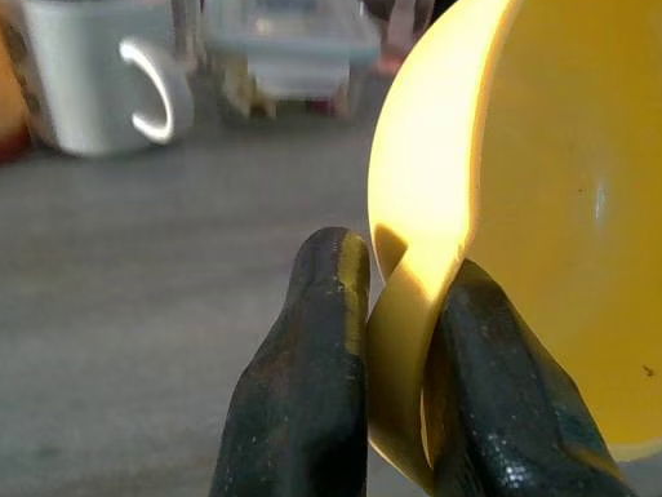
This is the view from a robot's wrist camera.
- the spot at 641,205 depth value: 15.9 cm
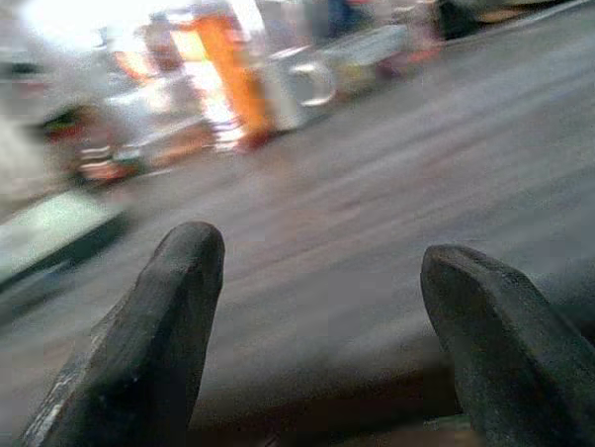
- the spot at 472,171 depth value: 20.6 cm
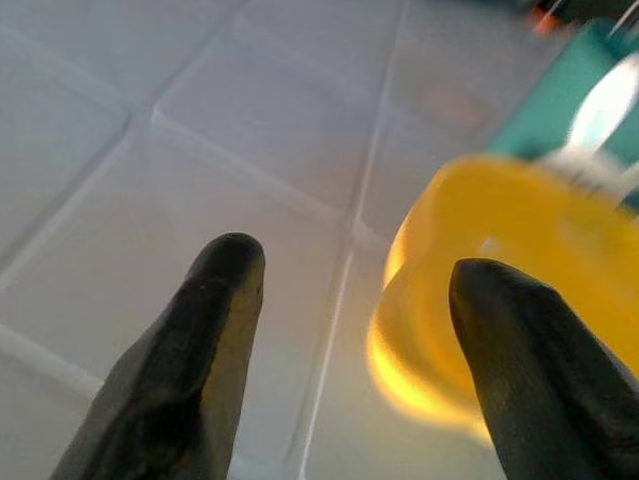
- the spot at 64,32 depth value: 21.5 cm
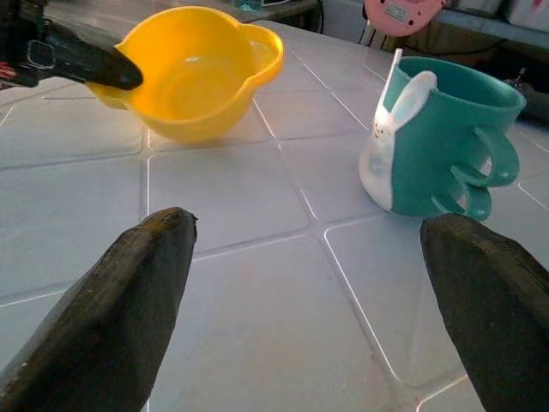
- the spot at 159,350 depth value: 7.6 cm
